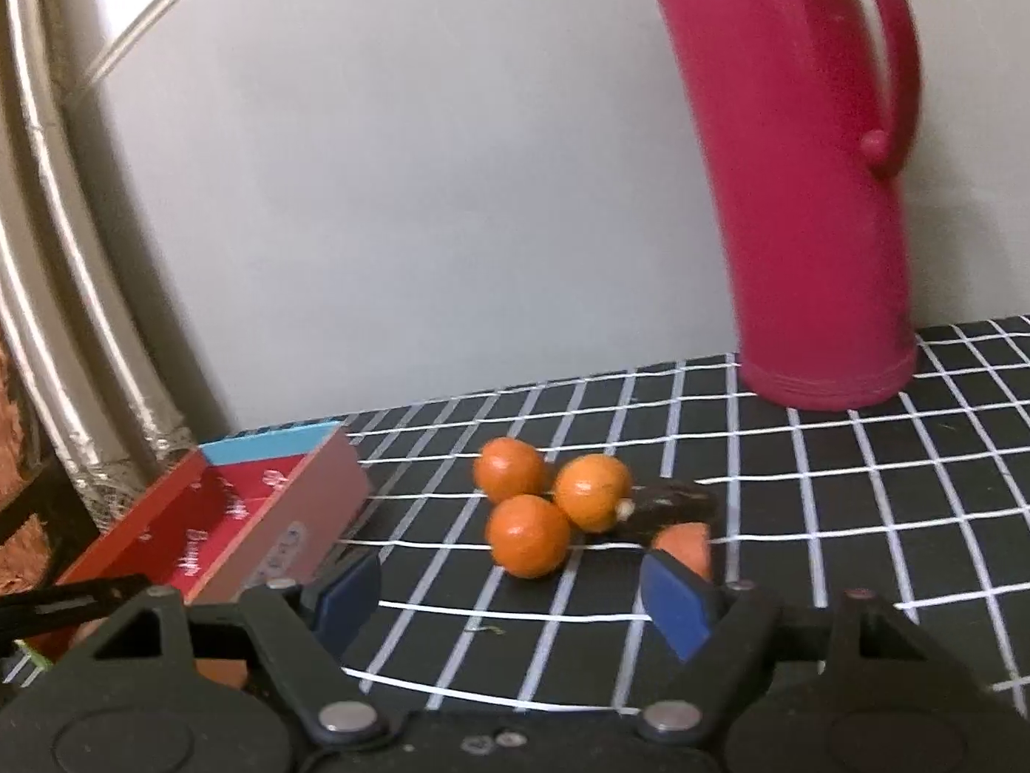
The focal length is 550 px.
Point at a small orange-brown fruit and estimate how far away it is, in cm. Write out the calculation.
Pixel: (526, 528)
Edges: (515, 496), (543, 575)
Size in pixels = sqrt((543 - 515)^2 + (575 - 496)^2) = 84 px
True size ≈ 4.0 cm
Depth = focal length * true size / size in pixels = 550 * 4.0 / 84 = 26.2 cm
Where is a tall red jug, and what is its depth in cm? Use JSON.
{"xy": [805, 148], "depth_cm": 23.3}
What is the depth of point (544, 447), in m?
0.373
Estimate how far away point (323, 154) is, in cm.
45.6
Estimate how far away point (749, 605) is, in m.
0.084
